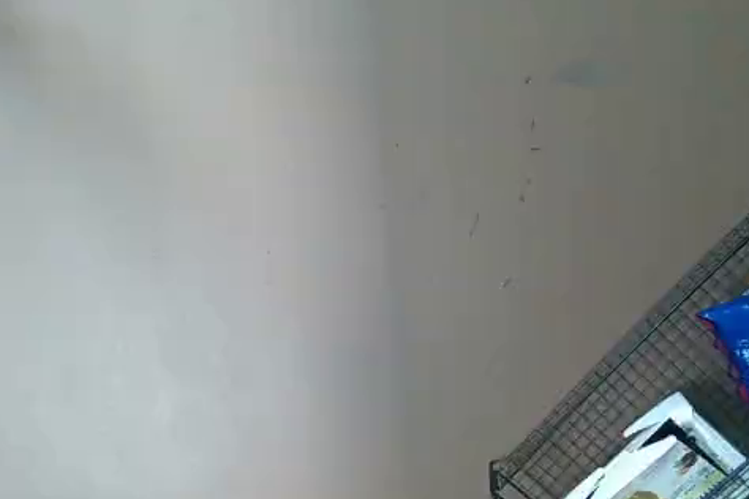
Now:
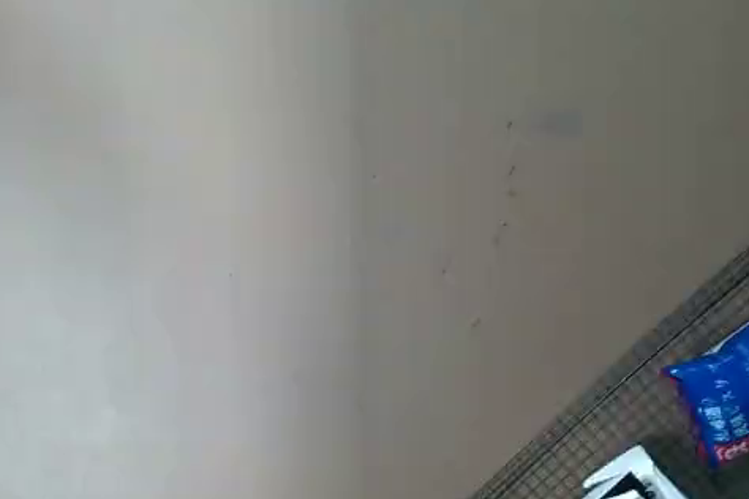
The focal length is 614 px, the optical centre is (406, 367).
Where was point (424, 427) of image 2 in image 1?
[462, 386]
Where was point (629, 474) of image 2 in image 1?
[669, 421]
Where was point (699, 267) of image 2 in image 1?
[730, 207]
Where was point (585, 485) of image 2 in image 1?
[625, 434]
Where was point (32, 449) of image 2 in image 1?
[101, 429]
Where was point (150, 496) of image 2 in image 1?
[210, 467]
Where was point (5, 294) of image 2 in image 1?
[66, 287]
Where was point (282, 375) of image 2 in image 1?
[322, 345]
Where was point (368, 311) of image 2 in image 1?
[401, 278]
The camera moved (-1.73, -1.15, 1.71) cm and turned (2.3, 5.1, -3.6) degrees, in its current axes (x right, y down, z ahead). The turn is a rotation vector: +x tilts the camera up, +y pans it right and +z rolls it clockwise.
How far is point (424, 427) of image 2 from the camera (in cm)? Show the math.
Same point in image 1: (462, 386)
Lens distortion: small
Corrected for the turn = (462, 386) rotated by (-2.3, -5.1, 3.6) degrees = (405, 412)
Parallax in x = 405 - 424 = -19 px
Pixels from centre = 405 - 406 = -1 px
Depth = (focal length * move right - pixels from centre * move ahead) / parallax = (614 * (-1.73) - (-1) * 1.71) / (-19) = (-1062.22 - (-1.71)) / (-19) = -1060.51 / (-19) = 55.8 cm
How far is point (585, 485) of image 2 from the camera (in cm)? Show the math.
Same point in image 1: (625, 434)
Lens distortion: small
Corrected for the turn = (625, 434) rotated by (-2.3, -5.1, 3.6) degrees = (561, 469)
Parallax in x = 561 - 585 = -24 px
Pixels from centre = 561 - 406 = 155 px
Depth = (focal length * move right - pixels from centre * move ahead) / parallax = (614 * (-1.73) - 155 * 1.71) / (-24) = (-1062.22 - 265.05) / (-24) = -1327.27 / (-24) = 55.3 cm
